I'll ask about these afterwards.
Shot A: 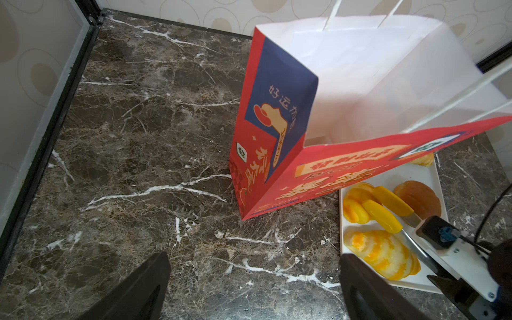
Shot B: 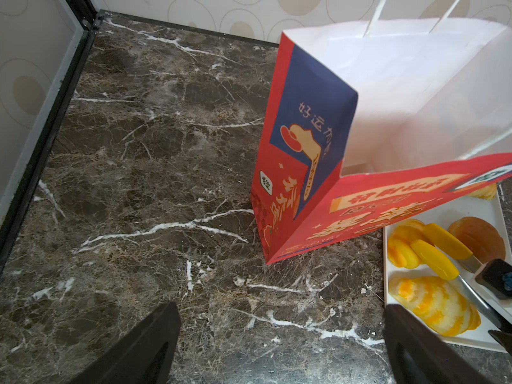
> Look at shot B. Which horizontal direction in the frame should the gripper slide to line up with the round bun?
Right.
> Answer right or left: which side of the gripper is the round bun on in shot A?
Right.
